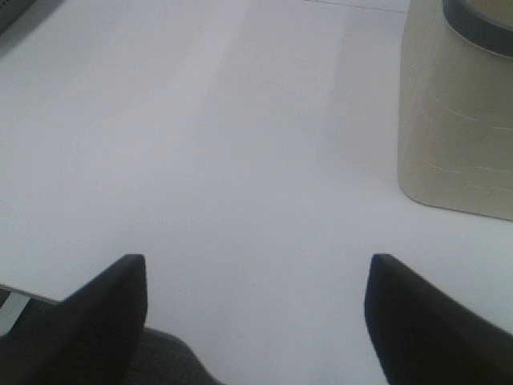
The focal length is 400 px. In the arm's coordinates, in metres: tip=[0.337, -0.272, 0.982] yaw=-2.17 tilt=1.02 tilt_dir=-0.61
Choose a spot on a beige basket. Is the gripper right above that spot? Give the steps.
Beige basket: pixel (457, 120)
Going straight down, the gripper lands: below the picture
Error right in the picture ≈ 0.163 m
Error up in the picture ≈ 0.179 m
Picture right, in the arm's axes = (cos(yaw), sin(yaw)) = (cos(-2.17), sin(-2.17)) = (-0.564, -0.826)
Picture up, in the arm's axes = (-sin(yaw), cos(yaw)) = (0.826, -0.564)
Move = error right · picture right + error up · picture up = 0.163 · (-0.564, -0.826) + 0.179 · (0.826, -0.564) = (0.056, -0.236) m
New position = tip + move = (0.337, -0.272) + (0.056, -0.236) = (0.393, -0.508) m
Distance to move = √(0.056² + (-0.236)²) = 0.243 m
Lined up (within 0.02 m)? 0.243 ≥ 0.02, so no
